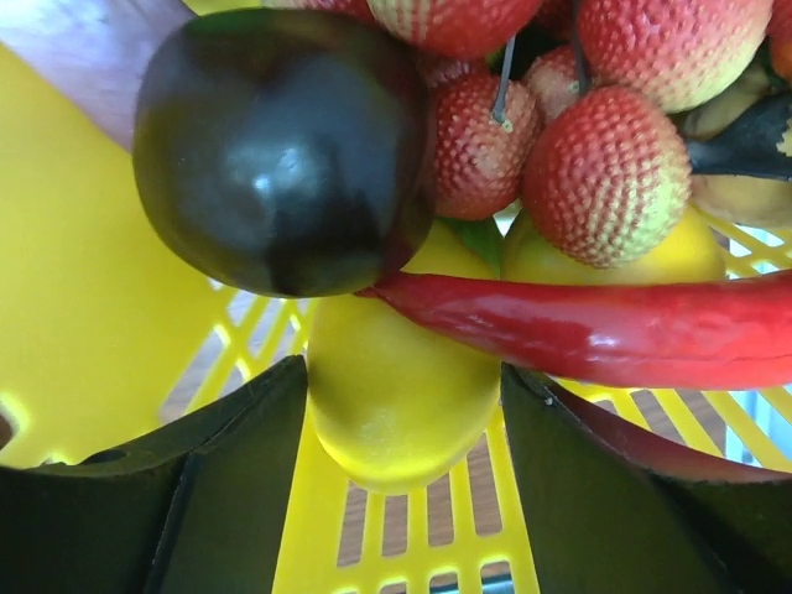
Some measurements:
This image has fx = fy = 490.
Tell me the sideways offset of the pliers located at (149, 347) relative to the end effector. not found
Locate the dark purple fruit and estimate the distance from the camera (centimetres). (279, 149), 7.8 centimeters
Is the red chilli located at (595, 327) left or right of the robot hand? right
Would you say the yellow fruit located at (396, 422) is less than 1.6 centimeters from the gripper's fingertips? no
